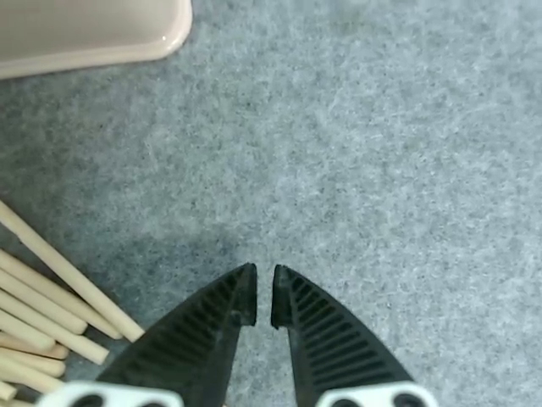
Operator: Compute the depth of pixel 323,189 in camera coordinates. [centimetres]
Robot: 15.0cm
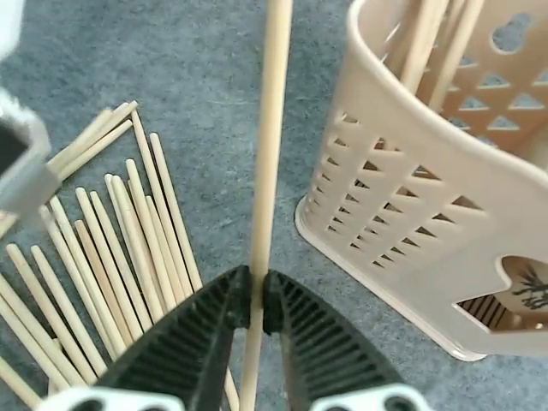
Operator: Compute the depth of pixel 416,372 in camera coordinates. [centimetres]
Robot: 22.2cm
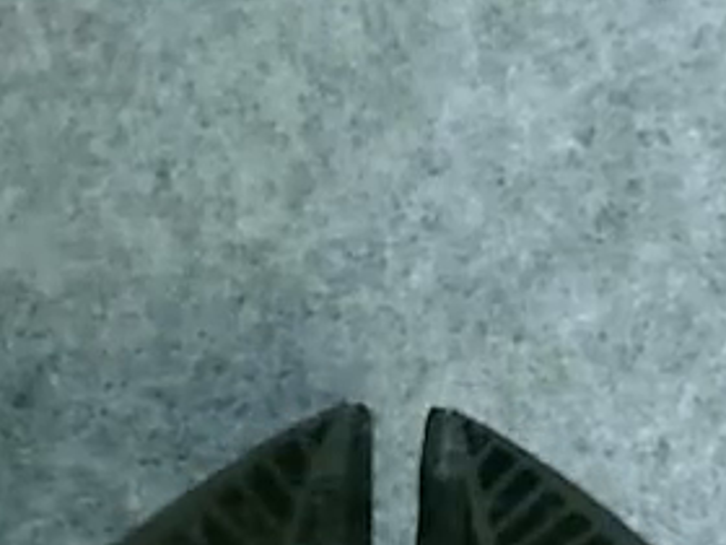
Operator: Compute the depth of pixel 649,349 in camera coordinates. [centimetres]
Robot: 13.6cm
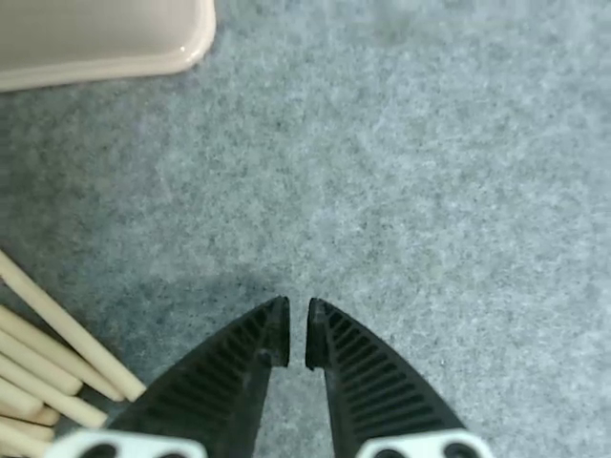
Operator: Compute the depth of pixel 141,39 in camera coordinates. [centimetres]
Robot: 13.4cm
